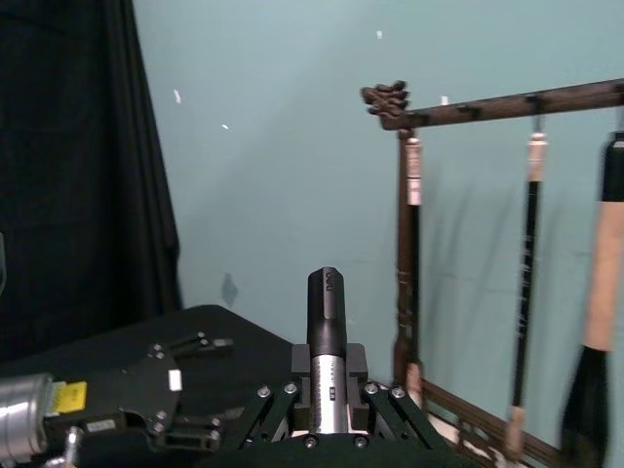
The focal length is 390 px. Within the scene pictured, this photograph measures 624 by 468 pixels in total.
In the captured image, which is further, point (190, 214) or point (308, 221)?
point (190, 214)

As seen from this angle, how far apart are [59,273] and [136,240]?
163 millimetres

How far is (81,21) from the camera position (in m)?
0.792

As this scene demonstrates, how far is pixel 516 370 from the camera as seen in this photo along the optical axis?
0.251m

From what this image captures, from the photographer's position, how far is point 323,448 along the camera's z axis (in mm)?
108

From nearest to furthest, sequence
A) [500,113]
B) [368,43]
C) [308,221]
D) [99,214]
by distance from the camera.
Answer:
[500,113] < [368,43] < [308,221] < [99,214]

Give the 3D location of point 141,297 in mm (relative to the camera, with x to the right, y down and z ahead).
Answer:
(-377, 144, 862)

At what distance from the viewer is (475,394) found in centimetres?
40.0

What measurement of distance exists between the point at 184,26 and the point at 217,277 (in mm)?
483

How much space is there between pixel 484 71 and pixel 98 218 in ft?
2.637

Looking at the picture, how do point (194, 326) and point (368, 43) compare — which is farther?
point (194, 326)

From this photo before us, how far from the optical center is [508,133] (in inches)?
13.53

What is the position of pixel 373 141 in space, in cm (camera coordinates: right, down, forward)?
(7.7, -10.9, 45.4)

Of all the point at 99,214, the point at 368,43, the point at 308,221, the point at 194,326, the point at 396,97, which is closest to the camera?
the point at 396,97

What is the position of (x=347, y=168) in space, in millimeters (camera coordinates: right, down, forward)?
(49, -84, 489)

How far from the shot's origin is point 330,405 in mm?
141

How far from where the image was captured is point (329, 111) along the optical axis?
1.624ft

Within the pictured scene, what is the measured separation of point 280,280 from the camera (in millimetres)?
622

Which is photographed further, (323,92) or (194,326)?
(194,326)

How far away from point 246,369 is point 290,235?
0.206 metres

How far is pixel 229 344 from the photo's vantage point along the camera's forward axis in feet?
1.186

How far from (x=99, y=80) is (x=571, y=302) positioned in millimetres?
932

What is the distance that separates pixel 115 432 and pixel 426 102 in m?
0.412
